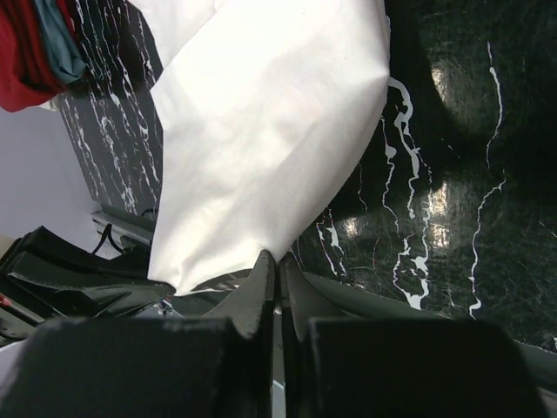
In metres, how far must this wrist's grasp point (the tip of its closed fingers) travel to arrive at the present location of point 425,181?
0.09

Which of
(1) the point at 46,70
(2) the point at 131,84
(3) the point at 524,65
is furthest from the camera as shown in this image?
(1) the point at 46,70

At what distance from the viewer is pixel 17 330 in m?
0.28

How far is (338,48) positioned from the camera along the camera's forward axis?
17.3 centimetres

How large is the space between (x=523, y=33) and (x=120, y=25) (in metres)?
0.39

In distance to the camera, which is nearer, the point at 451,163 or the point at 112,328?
the point at 112,328

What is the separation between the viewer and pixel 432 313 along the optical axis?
0.21 m

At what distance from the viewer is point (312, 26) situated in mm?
184

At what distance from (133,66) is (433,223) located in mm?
362

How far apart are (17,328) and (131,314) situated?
0.09 m

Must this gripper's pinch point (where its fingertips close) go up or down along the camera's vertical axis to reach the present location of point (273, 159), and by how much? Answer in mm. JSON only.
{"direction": "up", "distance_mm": 54}

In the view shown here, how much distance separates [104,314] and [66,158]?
564mm

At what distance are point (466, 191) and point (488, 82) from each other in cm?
5.2

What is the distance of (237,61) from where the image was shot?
0.761 feet

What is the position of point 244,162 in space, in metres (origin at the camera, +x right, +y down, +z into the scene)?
(-0.027, -0.036, 0.242)

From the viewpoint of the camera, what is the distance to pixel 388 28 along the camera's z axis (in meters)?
0.17

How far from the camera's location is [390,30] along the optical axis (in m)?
0.17

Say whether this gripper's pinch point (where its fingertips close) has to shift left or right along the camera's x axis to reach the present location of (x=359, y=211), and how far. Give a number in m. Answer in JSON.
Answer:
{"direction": "right", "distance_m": 0.053}

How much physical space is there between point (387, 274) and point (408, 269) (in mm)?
17

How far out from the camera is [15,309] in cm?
26.1

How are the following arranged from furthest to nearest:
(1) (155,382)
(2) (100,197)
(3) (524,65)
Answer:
1. (2) (100,197)
2. (3) (524,65)
3. (1) (155,382)

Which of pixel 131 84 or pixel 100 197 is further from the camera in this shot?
pixel 100 197

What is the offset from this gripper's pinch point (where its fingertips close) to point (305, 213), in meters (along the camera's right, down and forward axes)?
(0.012, -0.019, 0.003)

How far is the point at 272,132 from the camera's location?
22.0cm

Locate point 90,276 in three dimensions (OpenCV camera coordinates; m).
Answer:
(-0.161, 0.054, 0.285)

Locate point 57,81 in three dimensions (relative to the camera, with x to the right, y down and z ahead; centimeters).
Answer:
(-31.7, -18.6, 47.6)

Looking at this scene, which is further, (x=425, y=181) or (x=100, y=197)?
(x=100, y=197)
